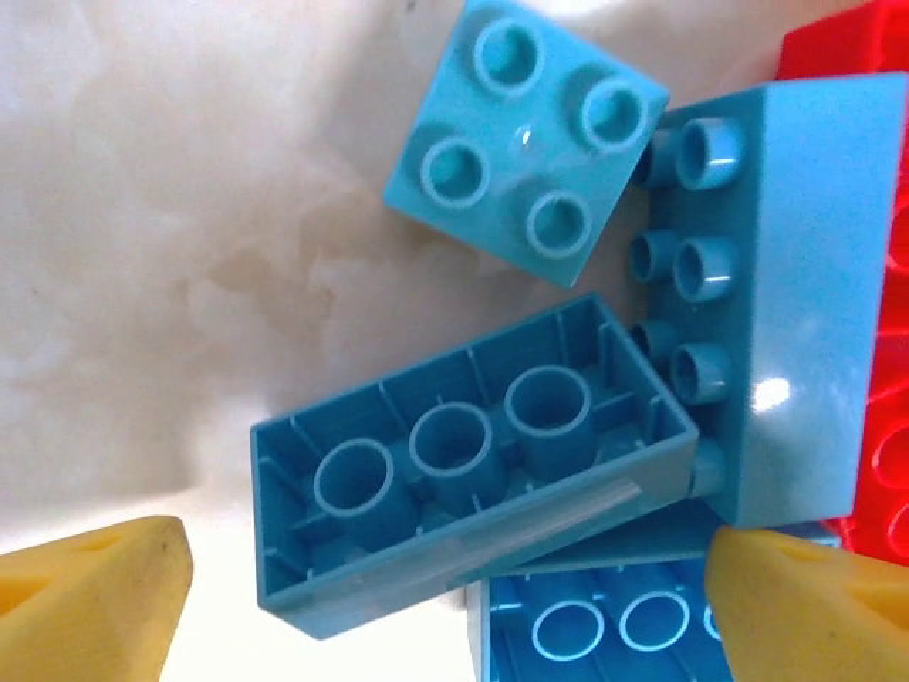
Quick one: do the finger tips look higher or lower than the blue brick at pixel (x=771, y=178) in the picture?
lower
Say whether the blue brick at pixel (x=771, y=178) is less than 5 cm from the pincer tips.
no
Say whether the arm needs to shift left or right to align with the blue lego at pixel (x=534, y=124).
right
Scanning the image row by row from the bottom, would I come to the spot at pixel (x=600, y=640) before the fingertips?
yes
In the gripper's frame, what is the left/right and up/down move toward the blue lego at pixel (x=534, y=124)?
right: 1.1 cm, up: 6.6 cm
